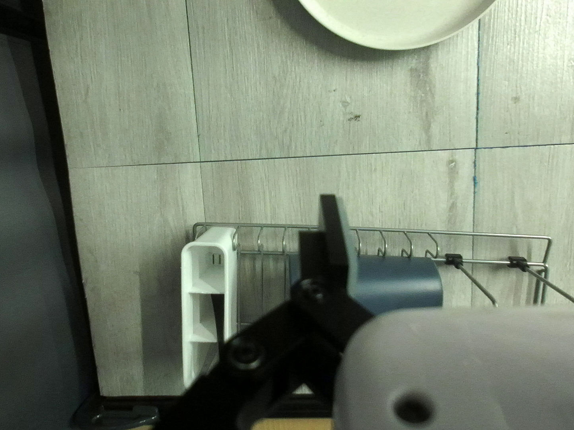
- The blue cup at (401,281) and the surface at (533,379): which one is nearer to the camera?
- the surface at (533,379)
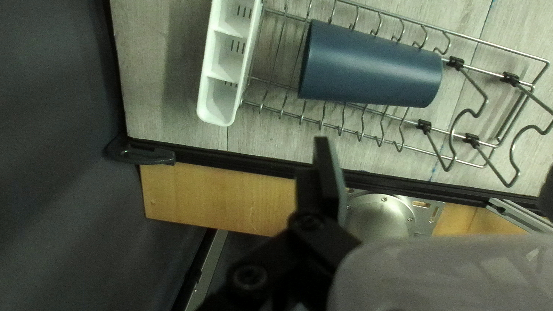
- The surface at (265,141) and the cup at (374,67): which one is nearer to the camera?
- the cup at (374,67)
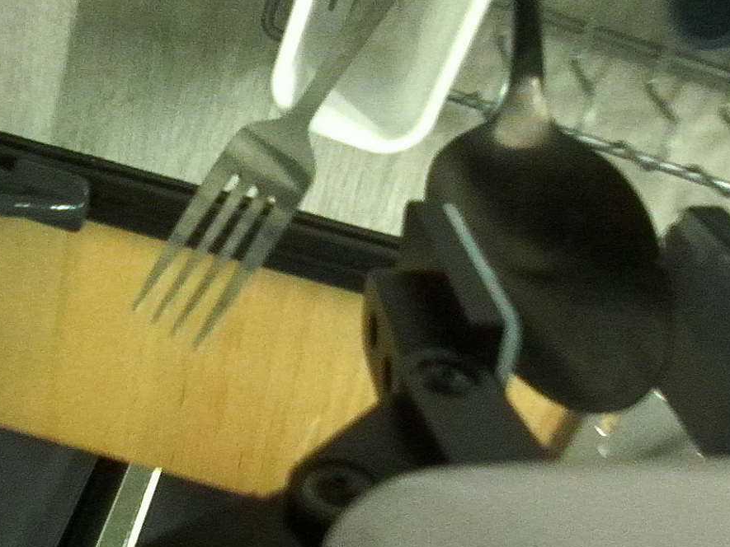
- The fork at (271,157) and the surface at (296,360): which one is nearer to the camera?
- the fork at (271,157)
